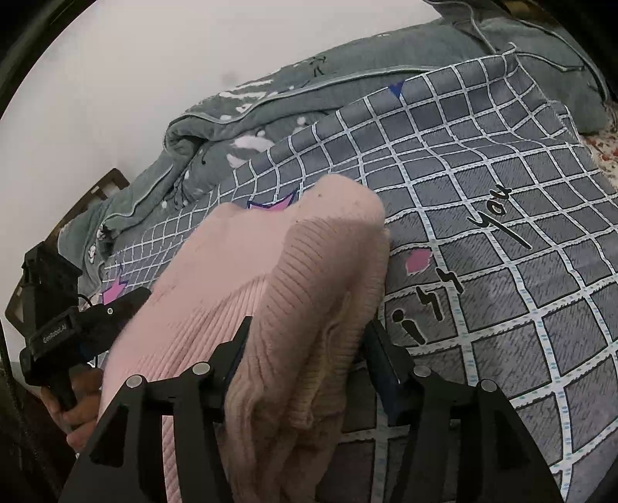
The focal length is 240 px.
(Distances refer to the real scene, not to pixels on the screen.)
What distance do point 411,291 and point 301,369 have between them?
7.9cm

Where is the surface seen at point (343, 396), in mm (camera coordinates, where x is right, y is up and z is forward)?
(14, -60, 95)

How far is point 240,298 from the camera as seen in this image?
134 millimetres

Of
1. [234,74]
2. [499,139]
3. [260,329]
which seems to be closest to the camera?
[260,329]

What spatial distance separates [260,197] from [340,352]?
29.0 centimetres

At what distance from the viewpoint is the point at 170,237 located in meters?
0.432

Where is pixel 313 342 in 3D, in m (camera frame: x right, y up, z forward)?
(0.000, -0.030, 0.088)

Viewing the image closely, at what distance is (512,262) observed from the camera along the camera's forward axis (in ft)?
0.352

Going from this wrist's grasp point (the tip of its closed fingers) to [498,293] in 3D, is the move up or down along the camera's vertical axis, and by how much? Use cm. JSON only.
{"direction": "up", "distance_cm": 2.1}

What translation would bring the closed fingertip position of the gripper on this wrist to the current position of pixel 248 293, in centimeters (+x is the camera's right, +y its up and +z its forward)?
(-3.9, 1.9, 0.7)

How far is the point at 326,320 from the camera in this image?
92 mm

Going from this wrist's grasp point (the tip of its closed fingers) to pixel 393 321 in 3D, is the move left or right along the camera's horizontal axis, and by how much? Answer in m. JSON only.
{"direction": "right", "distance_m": 0.042}

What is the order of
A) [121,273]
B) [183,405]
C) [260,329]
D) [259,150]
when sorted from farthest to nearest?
[121,273] > [259,150] > [260,329] > [183,405]

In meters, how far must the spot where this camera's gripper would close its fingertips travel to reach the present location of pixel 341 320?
0.035

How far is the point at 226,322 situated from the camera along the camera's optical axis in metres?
0.124

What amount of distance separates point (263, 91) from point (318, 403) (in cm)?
54.5

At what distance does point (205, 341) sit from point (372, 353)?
9.0cm

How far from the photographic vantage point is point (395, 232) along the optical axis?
0.173 metres

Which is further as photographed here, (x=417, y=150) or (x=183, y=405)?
(x=417, y=150)

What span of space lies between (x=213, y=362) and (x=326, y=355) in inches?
1.77

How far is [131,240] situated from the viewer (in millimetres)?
493

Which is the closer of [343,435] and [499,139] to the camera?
[343,435]

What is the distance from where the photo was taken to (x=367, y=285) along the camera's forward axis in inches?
4.45

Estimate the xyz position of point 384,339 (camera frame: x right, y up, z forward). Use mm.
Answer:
(30, -31, 92)

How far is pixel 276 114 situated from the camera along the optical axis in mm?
338

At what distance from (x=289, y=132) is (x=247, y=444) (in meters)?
0.390

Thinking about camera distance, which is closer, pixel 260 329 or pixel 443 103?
pixel 260 329
